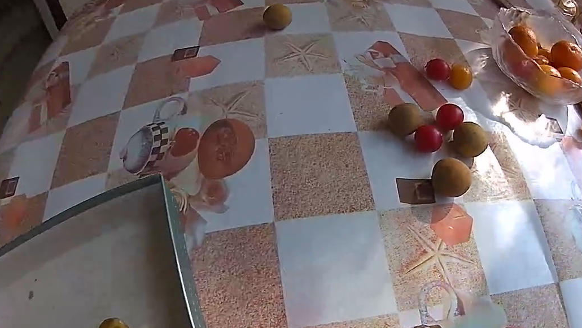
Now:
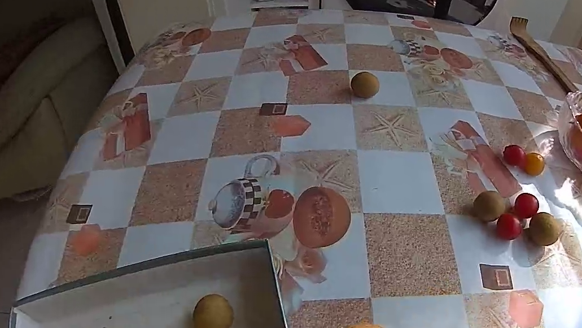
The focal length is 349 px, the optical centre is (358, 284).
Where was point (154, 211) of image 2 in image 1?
[72, 170]
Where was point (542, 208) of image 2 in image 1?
[467, 118]
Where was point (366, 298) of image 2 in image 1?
[269, 222]
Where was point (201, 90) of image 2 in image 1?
[118, 48]
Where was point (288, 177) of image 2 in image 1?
[194, 114]
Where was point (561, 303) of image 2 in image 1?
[495, 217]
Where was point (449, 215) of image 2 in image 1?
[361, 131]
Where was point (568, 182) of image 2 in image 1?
[503, 96]
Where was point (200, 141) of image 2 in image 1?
[114, 95]
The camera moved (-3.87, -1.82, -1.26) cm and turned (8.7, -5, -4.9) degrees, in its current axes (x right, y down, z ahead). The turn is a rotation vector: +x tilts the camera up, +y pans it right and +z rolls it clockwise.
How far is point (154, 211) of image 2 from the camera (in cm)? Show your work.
In image 1: (72, 170)
Lens distortion: too large to triangulate
Depth by eye ≈ 24.0 cm
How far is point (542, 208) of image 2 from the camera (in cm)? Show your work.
In image 1: (467, 118)
Lens distortion: too large to triangulate
Depth by eye ≈ 27.2 cm
